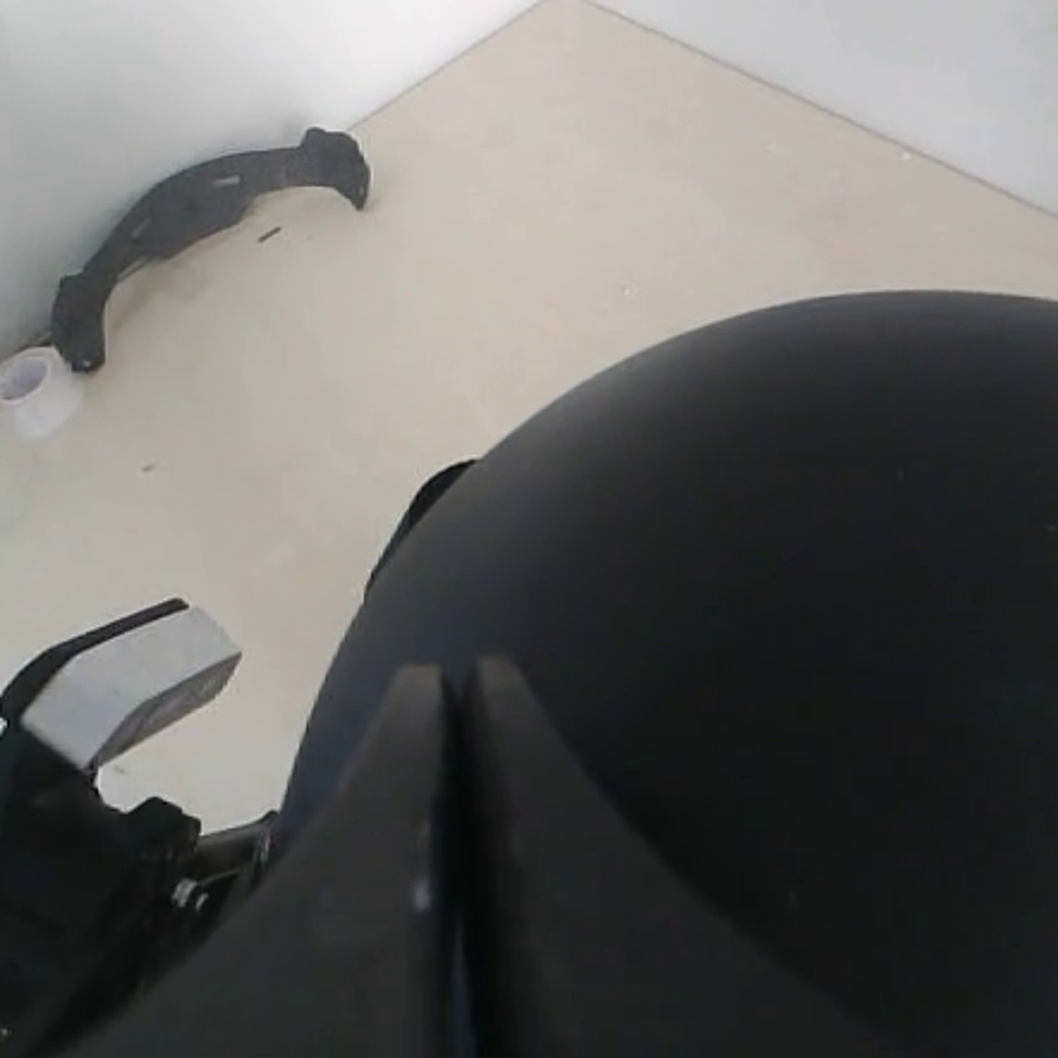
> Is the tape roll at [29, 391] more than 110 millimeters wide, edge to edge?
no
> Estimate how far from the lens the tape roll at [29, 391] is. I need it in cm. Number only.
78.0
